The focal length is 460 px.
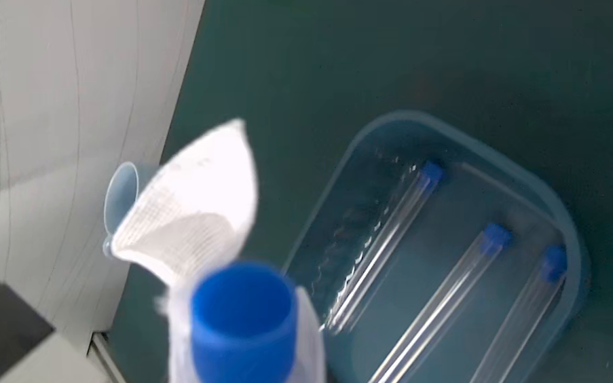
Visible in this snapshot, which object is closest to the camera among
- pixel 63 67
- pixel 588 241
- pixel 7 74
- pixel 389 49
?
pixel 588 241

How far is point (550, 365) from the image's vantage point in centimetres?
31.3

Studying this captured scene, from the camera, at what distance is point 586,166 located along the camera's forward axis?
1.029ft

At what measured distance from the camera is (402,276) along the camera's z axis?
0.381m

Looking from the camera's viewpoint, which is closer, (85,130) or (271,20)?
(271,20)

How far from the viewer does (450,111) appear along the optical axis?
1.238ft

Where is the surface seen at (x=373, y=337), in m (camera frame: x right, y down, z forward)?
(0.048, 0.103, 0.388)

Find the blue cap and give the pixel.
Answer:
(243, 322)

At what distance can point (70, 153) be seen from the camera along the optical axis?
0.613m

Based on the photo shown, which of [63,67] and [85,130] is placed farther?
[85,130]

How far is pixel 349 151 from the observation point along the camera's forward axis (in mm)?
351

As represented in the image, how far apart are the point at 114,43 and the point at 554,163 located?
55.5cm

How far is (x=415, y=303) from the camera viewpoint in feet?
1.215

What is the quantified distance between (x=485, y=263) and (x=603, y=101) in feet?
0.396

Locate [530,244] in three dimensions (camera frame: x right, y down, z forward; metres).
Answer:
(0.139, 0.029, 0.326)

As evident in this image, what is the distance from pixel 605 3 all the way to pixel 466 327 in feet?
0.720

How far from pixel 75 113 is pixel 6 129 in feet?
0.299

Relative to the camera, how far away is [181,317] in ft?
0.242
